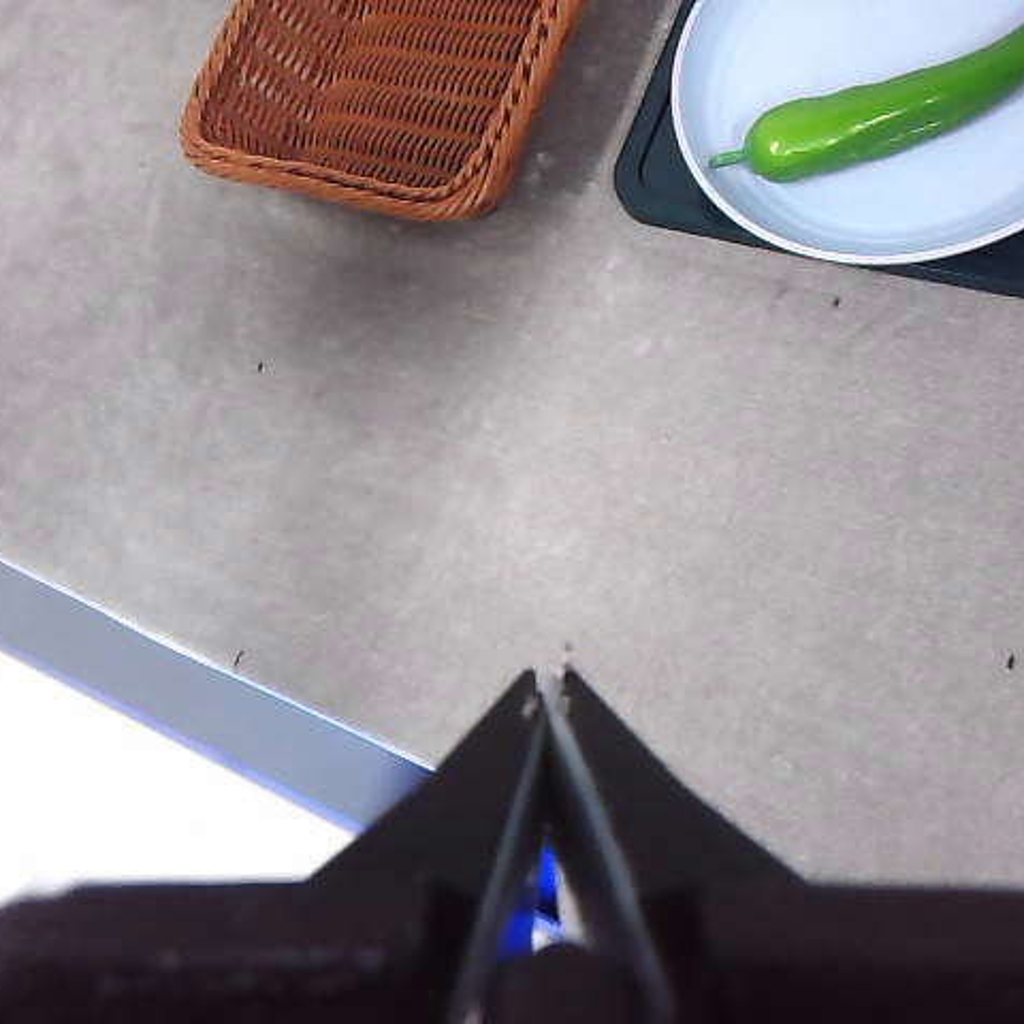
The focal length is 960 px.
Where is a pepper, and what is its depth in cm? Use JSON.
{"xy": [897, 112], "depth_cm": 39.7}
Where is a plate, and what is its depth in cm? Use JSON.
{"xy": [1001, 195], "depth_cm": 39.9}
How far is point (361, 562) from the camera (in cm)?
47.1
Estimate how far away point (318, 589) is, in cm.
47.5
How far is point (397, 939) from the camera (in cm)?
5.4
